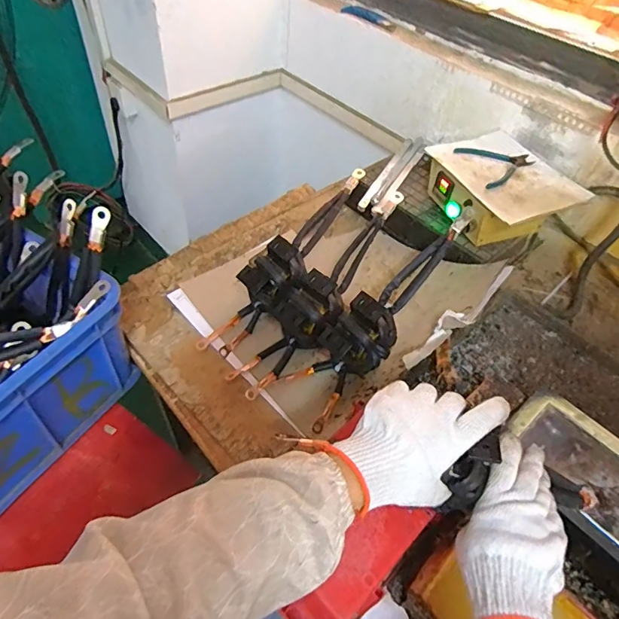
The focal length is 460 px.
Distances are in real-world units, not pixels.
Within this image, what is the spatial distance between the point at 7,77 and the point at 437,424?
54.33 inches

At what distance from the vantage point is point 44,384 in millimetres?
576

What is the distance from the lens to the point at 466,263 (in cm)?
84.8

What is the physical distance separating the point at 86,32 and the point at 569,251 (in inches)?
52.38

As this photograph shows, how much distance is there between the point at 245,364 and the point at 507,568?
1.493 ft

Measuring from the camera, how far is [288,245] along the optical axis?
2.395 feet

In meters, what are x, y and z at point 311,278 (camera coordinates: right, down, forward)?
(0.003, -0.049, 0.706)

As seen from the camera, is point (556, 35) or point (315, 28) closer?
point (556, 35)

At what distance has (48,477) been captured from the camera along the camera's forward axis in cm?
64.1

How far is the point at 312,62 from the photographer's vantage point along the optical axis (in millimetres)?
1239

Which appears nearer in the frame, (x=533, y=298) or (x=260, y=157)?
(x=533, y=298)

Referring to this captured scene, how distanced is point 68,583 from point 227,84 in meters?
1.28

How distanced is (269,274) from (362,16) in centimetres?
74.2

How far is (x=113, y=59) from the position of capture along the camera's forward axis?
1234mm

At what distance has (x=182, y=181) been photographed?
148.8cm

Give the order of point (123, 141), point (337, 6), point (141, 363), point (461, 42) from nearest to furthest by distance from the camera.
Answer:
point (141, 363), point (461, 42), point (337, 6), point (123, 141)

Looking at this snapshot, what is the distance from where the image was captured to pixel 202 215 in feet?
5.25

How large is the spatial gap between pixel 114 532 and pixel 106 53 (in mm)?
1328

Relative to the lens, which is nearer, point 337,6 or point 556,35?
point 556,35

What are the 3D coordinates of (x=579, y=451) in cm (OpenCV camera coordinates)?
(33.0, 17.4, 55.6)

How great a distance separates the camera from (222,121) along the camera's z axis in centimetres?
137.1

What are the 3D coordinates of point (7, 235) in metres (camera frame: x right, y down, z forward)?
(-0.446, -0.109, 0.672)

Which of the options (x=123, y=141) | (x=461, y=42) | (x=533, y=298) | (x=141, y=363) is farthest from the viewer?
(x=123, y=141)
